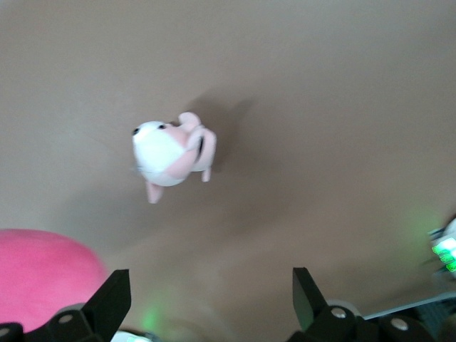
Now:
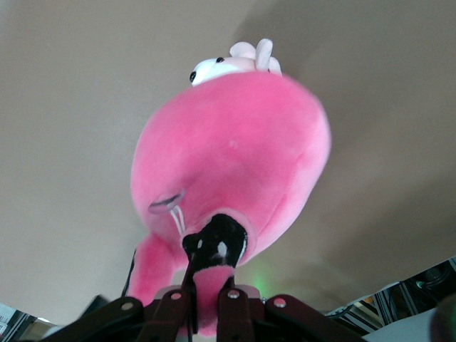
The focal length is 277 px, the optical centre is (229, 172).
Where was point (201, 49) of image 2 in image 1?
[158, 105]
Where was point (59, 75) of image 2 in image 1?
[26, 77]
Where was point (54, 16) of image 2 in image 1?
[41, 32]
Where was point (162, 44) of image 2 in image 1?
[127, 89]
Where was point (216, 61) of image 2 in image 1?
[159, 127]
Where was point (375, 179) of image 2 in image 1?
[269, 251]
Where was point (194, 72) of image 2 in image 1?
[138, 129]
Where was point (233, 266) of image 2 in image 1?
on the gripper
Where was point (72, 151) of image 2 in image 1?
[11, 142]
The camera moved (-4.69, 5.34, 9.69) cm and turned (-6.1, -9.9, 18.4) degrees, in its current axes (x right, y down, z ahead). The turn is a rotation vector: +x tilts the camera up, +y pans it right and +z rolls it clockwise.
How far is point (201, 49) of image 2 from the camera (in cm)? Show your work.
Same point in image 1: (158, 105)
Lens distortion: small
Without the rotation = (158, 105) rotated by (6.1, 9.9, -18.4) degrees = (183, 95)
Parallax in y = 95 - 49 = 46 px
Pixels from centre = 95 - 172 = -77 px
Depth = (focal length · move down - pixels from centre · move ahead) / parallax = (277 · 5.34 - (-77) · 9.69) / 46 = (1479.18 - (-746.13)) / 46 = 2225.31 / 46 = 48.4 cm
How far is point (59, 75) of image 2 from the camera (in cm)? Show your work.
Same point in image 1: (26, 77)
Lens distortion: small
Without the rotation = (26, 77) rotated by (6.1, 9.9, -18.4) degrees = (65, 113)
Parallax in y = 113 - 75 = 38 px
Pixels from centre = 113 - 172 = -59 px
Depth = (focal length · move down - pixels from centre · move ahead) / parallax = (277 · 5.34 - (-59) · 9.69) / 38 = (1479.18 - (-571.71)) / 38 = 2050.89 / 38 = 54.0 cm
